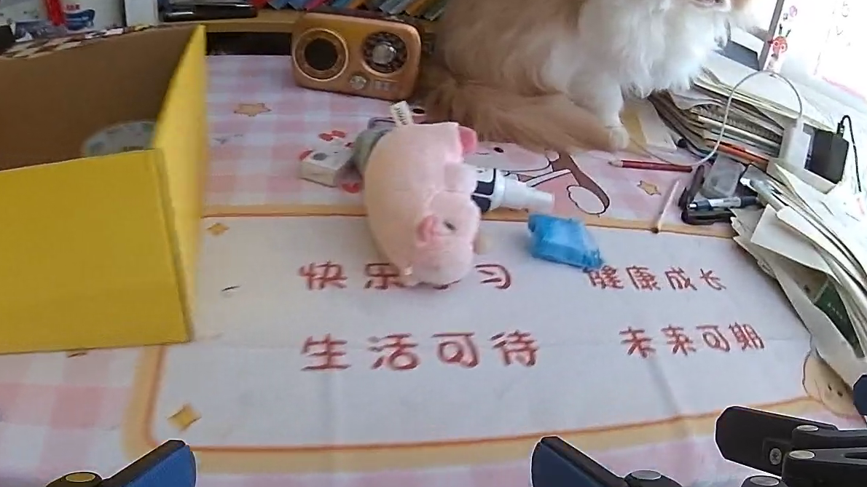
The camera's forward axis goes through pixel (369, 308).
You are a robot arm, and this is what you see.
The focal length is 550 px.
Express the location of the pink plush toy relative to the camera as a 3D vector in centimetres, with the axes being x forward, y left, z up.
(30.3, -3.2, 5.5)
